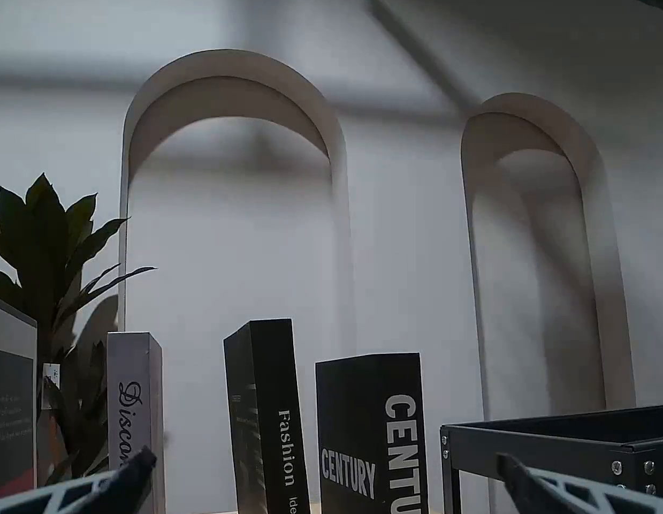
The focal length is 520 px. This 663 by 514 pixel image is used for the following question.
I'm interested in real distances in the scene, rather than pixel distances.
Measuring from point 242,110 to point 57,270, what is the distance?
1.052 metres

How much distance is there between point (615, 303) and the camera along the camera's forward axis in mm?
2267

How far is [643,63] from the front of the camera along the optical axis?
266.5 centimetres

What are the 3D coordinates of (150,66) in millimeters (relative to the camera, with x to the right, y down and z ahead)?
(-639, -683, 1860)

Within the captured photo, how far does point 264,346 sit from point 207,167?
172.4 cm

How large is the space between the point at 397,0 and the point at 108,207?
4.884 ft

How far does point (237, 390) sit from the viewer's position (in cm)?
47.9

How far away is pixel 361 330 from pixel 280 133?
34.54 inches

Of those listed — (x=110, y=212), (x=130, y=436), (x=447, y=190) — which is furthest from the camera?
(x=447, y=190)

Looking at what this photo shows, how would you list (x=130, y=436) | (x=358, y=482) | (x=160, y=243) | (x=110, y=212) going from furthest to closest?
(x=160, y=243), (x=110, y=212), (x=358, y=482), (x=130, y=436)

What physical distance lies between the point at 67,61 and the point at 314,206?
102.4cm

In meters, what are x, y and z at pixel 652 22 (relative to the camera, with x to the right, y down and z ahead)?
(1.797, -1.354, 2.794)

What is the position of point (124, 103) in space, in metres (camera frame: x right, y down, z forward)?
(-0.708, -0.536, 1.795)

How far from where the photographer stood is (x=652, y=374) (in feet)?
7.067

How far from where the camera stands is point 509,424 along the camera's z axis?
761 mm

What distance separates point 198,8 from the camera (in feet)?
6.488

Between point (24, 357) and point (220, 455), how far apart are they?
1.460 m

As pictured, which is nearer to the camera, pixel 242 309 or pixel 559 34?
pixel 242 309

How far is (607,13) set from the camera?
2683 mm

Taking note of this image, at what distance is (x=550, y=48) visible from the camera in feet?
8.098

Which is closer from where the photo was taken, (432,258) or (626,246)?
(432,258)

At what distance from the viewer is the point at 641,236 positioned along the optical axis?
2337 millimetres

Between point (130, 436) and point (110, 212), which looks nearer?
point (130, 436)
